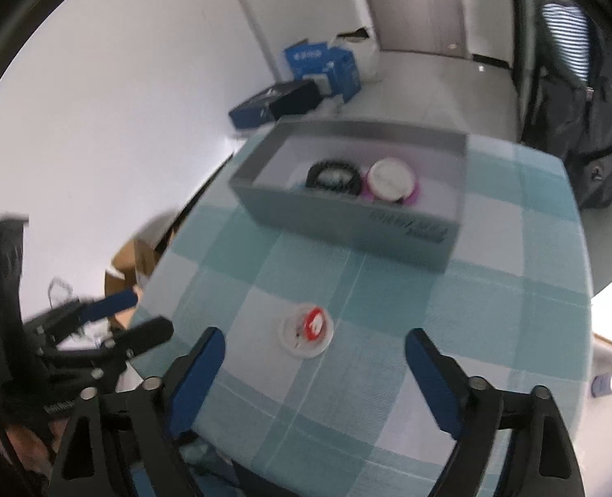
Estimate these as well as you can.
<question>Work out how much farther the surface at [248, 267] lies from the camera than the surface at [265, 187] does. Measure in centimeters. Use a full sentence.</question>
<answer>Along the optical axis, the surface at [248, 267] is offset behind the surface at [265, 187] by 4.5 cm.</answer>
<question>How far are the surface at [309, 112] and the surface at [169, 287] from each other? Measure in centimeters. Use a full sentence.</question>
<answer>Going straight from the surface at [309, 112] to the surface at [169, 287] covers 99.2 cm.</answer>
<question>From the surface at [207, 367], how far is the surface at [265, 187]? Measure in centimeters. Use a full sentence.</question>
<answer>Measured in 3D, the distance from the surface at [207, 367] to the surface at [265, 187] is 13.2 cm.</answer>
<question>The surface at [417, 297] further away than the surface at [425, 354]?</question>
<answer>Yep.</answer>
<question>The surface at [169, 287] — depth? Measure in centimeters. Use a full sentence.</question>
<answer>The surface at [169, 287] lies at roughly 24.7 cm from the camera.</answer>
